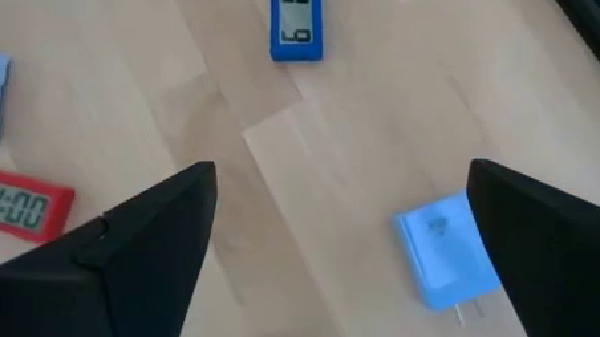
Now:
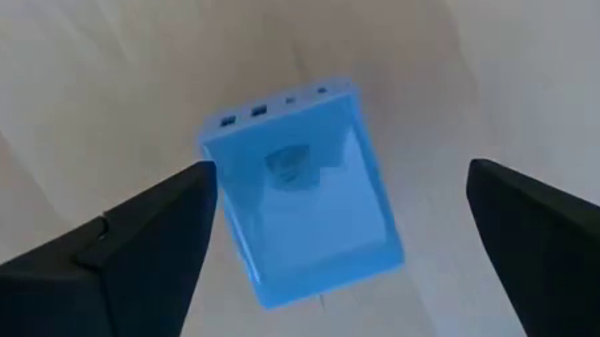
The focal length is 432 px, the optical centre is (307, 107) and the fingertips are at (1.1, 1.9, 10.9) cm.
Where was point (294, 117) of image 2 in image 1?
[441, 204]
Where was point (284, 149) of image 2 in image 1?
[437, 219]
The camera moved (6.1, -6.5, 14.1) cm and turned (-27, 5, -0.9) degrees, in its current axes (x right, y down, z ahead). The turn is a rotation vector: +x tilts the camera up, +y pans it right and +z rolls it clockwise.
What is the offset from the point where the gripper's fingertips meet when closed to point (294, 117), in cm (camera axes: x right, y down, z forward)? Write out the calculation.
Same point in image 1: (441, 204)
Lens distortion: small
Without the rotation = (441, 204) rotated by (27, -5, 0.9) degrees = (401, -2)
Disparity in y = -2 − 117 = -119 px
Pixels from centre = -2 − 107 = -109 px
Depth = (focal length × move down − pixels from centre × move ahead) ÷ disparity = (432 × (-6.5) − (-109) × 14.1) ÷ (-119) = (-2808 − (-1536.9)) ÷ (-119) = -1271.1 ÷ (-119) = 10.7 cm
Right of the camera = (x − centre x) × depth ÷ focal length = (294 − 307) × 10.7 ÷ 432 = -0.3 cm
Down from the camera = (y − centre y) × depth ÷ focal length = (117 − 107) × 10.7 ÷ 432 = 0.2 cm
Offset = (right, down, depth) − fingertips = (-0.3, 0.2, 10.7) − (1.1, 1.9, 10.9) = (-1.4, -1.7, -0.2) cm
Between the fingers? maybe
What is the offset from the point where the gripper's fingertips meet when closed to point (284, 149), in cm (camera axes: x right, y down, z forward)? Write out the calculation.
Same point in image 1: (437, 219)
Lens distortion: small
Without the rotation = (437, 219) rotated by (27, -5, 0.9) degrees = (395, 13)
Disparity in y = 13 − 149 = -136 px
Pixels from centre = 13 − 107 = -94 px
Depth = (focal length × move down − pixels from centre × move ahead) ÷ disparity = (432 × (-6.5) − (-94) × 14.1) ÷ (-136) = (-2808 − (-1325.4)) ÷ (-136) = -1482.6 ÷ (-136) = 10.9 cm
Right of the camera = (x − centre x) × depth ÷ focal length = (284 − 307) × 10.9 ÷ 432 = -0.6 cm
Down from the camera = (y − centre y) × depth ÷ focal length = (149 − 107) × 10.9 ÷ 432 = 1.1 cm
Offset = (right, down, depth) − fingertips = (-0.6, 1.1, 10.9) − (1.1, 1.9, 10.9) = (-1.7, -0.8, 0.0) cm
Between the fingers? yes
